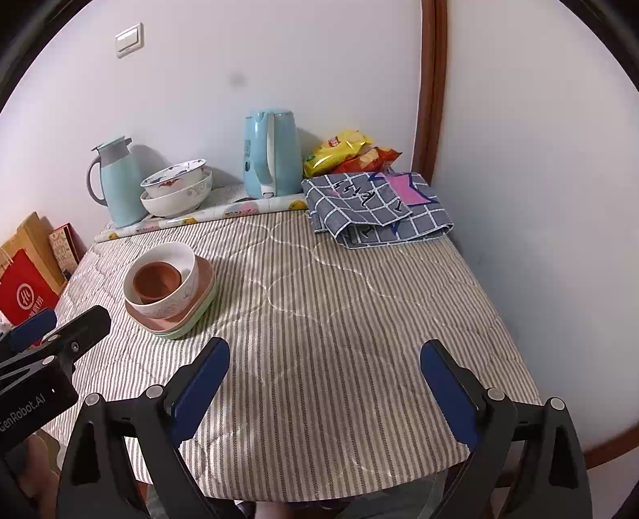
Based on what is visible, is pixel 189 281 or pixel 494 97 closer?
pixel 189 281

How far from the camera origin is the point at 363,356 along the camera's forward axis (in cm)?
28.3

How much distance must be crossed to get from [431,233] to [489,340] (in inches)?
9.28

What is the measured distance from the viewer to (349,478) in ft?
0.576

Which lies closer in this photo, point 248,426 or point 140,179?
point 248,426

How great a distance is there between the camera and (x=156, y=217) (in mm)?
552

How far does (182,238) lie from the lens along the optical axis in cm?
47.7

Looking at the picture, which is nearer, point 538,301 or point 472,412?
point 472,412

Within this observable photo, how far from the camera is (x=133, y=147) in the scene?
522mm

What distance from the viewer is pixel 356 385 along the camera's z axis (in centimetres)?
25.5

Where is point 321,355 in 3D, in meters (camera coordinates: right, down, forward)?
(0.002, 0.115, 0.286)

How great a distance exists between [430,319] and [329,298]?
15.0 cm

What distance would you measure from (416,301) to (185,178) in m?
0.528

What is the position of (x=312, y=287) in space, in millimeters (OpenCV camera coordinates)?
(-11, 41, 372)

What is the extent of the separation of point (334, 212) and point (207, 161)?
440 mm

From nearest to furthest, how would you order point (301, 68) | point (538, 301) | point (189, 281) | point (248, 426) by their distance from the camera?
point (248, 426), point (189, 281), point (538, 301), point (301, 68)

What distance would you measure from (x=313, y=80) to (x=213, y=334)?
619 millimetres

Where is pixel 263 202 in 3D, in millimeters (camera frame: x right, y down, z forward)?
(-120, -121, 512)

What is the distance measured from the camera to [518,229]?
37.5cm

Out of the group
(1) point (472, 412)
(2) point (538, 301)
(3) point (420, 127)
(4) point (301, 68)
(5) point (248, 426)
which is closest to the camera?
(1) point (472, 412)

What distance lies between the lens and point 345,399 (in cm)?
24.4

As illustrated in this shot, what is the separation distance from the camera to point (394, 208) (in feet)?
1.546

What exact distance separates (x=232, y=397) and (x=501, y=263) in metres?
0.558
